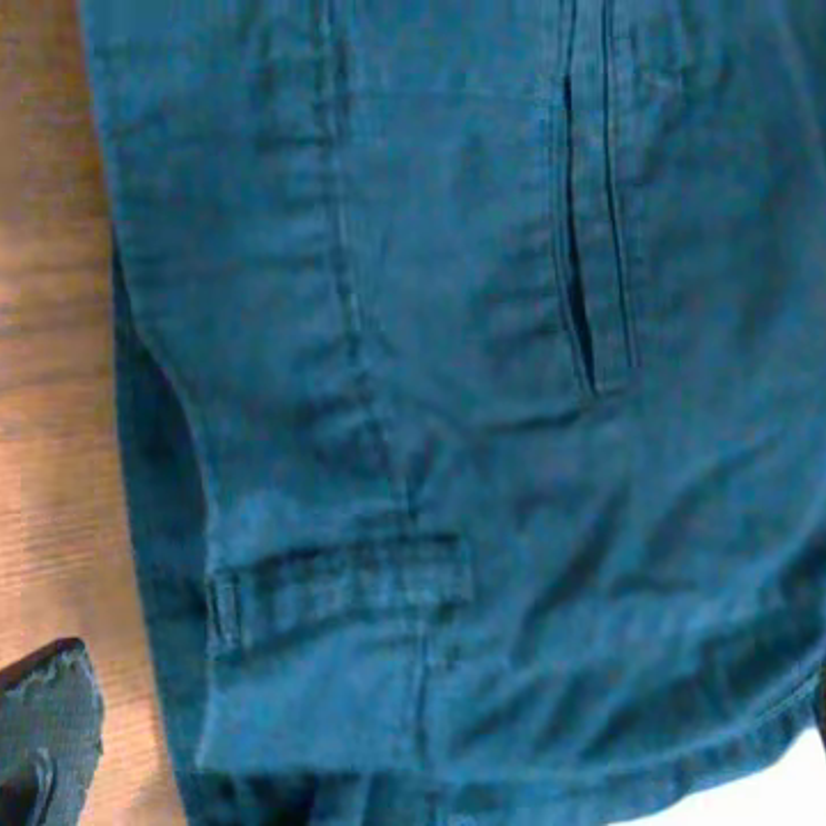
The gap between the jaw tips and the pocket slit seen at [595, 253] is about 115 mm.
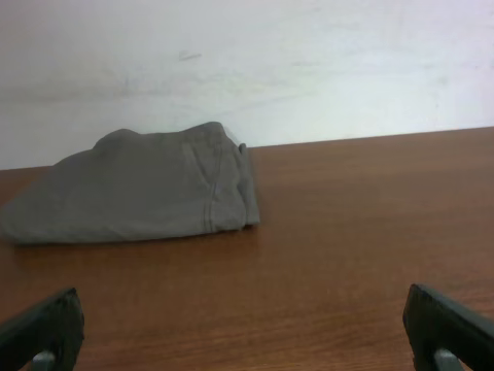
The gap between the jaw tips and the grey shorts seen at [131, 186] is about 401 mm.
